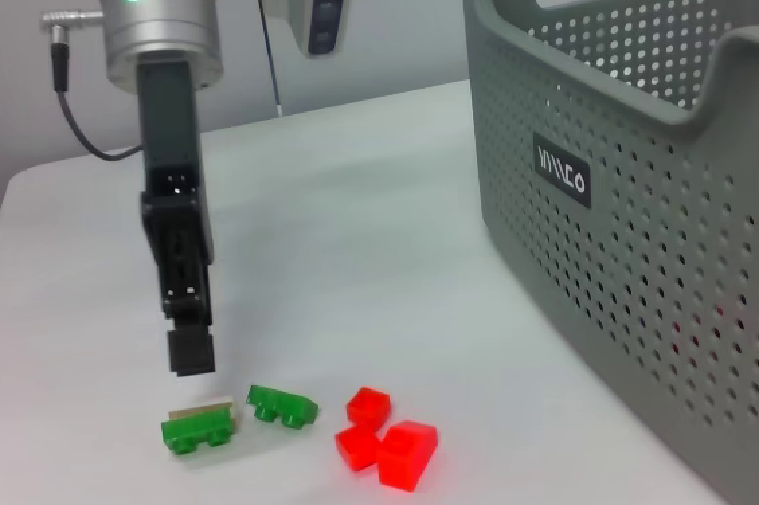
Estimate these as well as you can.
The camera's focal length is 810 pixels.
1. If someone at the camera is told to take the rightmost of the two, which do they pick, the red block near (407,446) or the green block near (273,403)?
the red block
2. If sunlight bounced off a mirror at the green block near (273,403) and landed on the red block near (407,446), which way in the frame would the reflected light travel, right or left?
right
